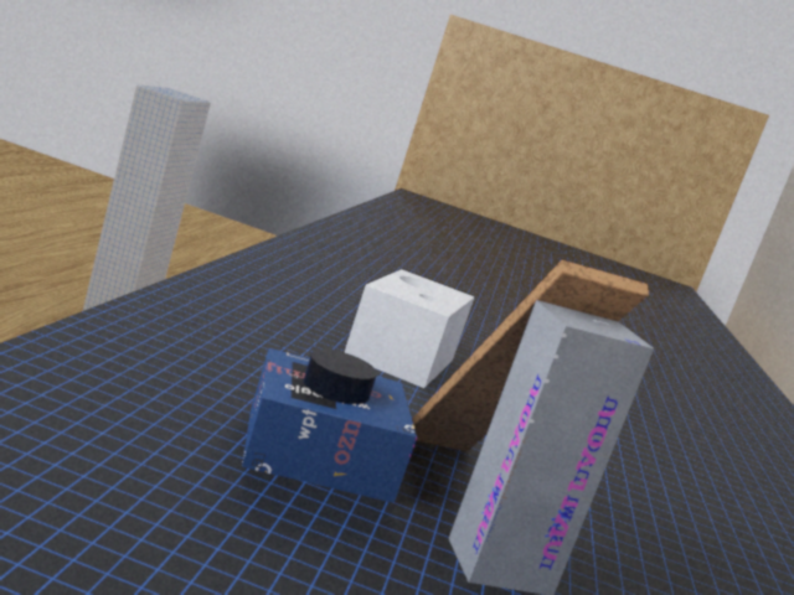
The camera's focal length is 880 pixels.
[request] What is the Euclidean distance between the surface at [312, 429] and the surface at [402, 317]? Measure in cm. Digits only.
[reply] 21.4
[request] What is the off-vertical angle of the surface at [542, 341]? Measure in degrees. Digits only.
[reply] 0
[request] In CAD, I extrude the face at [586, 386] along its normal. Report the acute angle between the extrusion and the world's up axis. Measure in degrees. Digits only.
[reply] 90
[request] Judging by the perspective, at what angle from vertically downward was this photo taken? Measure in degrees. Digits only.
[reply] 77
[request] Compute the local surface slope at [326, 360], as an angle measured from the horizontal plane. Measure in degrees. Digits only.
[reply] 1
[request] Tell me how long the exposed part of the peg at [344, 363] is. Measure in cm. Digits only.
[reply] 1.5
